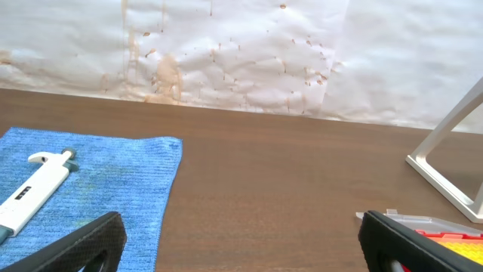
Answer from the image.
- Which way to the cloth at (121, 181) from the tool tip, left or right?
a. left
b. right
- a.
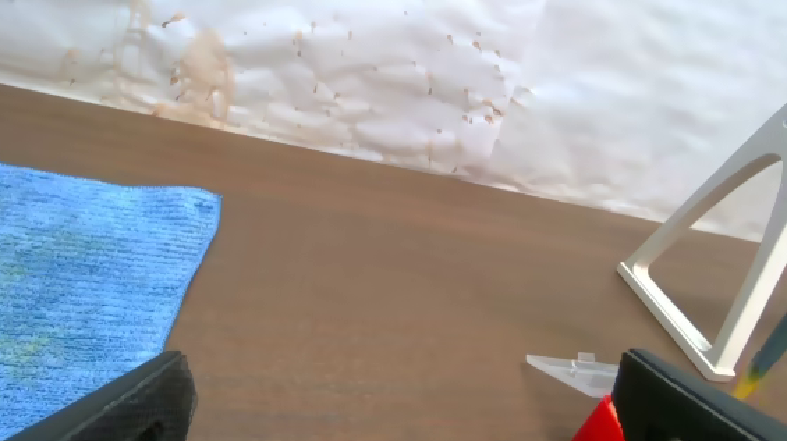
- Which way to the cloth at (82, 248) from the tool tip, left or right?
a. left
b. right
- a.
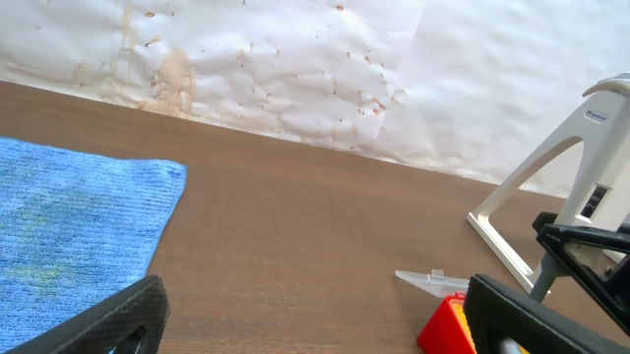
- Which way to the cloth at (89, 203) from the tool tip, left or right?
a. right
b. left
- b.
